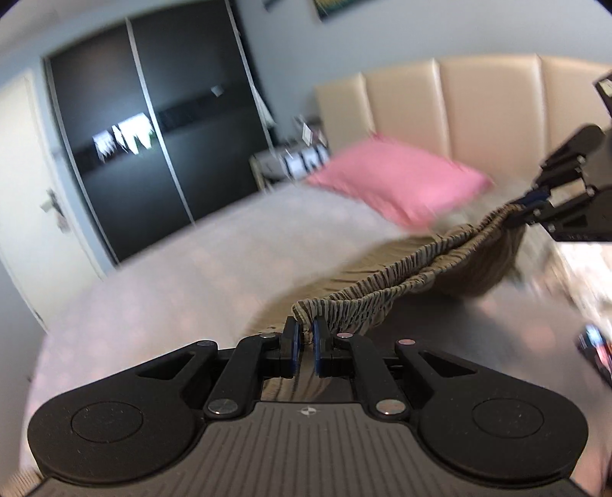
> How much farther from the camera is the dark sliding wardrobe at column 153, row 145 than the pale spotted cover at column 214, row 245 in meters?
0.9 m
> How much farther from the camera is the small nightstand at column 283, row 164 than the pink pillow at column 402, row 187 in meters?
0.9 m
> How much farther from the camera is point column 74, row 227 than point column 370, row 58 in meters?
0.4 m
> How much farther from the camera is point column 134, row 159 than the beige padded headboard at column 478, row 111 in meters?
1.0 m
> How much farther from the camera is point column 523, row 336 than point column 219, row 367 in meters?
0.3 m
> Point column 99, row 200 is how far from the camera in meters?
1.8 m
